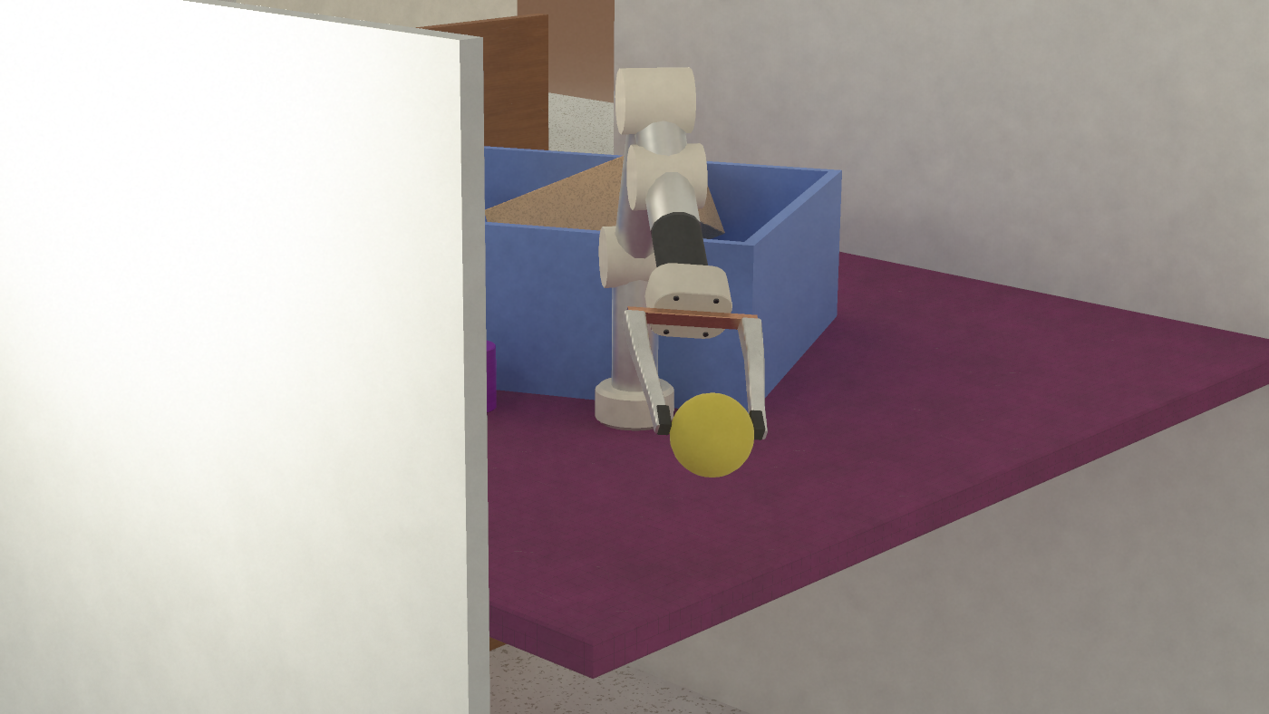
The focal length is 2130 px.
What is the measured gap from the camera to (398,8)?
23.455ft

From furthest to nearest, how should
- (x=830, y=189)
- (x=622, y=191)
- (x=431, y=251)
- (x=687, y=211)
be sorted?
(x=830, y=189)
(x=622, y=191)
(x=687, y=211)
(x=431, y=251)

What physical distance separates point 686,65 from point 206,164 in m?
1.42

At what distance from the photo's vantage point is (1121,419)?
207.5 cm

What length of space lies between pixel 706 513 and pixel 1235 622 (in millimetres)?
928

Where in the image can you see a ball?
(711, 435)

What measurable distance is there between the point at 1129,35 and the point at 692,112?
30.08 inches

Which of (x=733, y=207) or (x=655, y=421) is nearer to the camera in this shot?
(x=655, y=421)

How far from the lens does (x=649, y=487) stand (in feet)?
6.13

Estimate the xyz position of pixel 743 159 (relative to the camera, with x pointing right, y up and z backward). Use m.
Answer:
(0.146, 0.264, -2.835)

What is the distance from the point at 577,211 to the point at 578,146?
5096 millimetres

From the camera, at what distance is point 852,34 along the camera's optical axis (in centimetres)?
267.2

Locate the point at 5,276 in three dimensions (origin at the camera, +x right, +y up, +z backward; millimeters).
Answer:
(-518, 66, -1753)

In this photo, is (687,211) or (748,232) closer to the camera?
(687,211)

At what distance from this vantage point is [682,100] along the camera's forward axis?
1853 millimetres

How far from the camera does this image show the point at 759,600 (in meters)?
1.69

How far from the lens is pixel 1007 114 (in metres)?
2.54

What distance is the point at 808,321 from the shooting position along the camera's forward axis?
2298 millimetres
